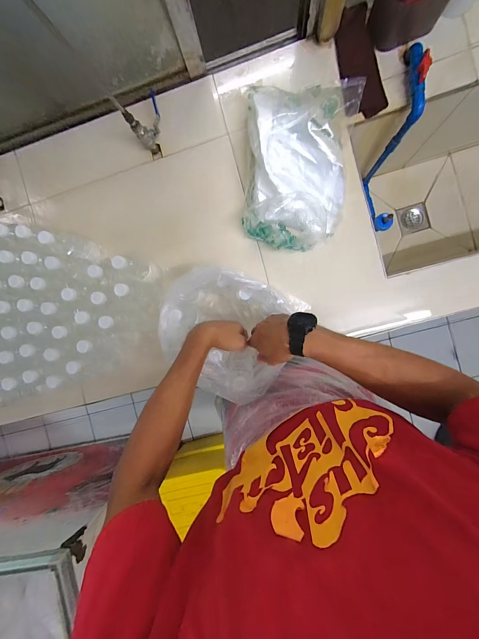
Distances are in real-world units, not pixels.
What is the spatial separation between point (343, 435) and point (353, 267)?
528 millimetres

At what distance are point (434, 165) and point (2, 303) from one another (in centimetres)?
142.7

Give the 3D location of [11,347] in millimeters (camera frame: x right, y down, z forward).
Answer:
(-516, 64, 593)

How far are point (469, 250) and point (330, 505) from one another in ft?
3.92

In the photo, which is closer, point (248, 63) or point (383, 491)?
point (383, 491)

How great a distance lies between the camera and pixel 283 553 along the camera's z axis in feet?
0.69

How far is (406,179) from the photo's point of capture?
0.99 m

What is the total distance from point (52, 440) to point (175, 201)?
1.73 metres

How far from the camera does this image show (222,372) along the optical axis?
52.6 centimetres

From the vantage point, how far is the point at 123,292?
0.56 meters

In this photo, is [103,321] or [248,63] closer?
[103,321]

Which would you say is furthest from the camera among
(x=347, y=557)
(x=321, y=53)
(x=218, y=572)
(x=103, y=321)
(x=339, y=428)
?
(x=321, y=53)

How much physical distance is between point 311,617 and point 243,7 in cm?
278.8

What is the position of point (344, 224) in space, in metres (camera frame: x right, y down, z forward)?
(0.272, -0.247, 0.676)

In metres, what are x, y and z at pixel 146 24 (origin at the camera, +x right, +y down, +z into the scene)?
(-0.202, -0.640, 0.567)

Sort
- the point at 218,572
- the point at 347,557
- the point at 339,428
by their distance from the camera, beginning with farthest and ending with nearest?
the point at 339,428, the point at 218,572, the point at 347,557

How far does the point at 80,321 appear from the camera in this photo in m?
0.56

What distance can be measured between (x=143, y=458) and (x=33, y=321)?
449 millimetres

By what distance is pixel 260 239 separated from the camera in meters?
0.68

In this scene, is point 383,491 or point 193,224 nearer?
point 383,491

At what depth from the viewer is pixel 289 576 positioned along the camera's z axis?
0.19 metres

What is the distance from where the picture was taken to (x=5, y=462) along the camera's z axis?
4.663ft

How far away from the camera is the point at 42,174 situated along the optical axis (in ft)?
2.73
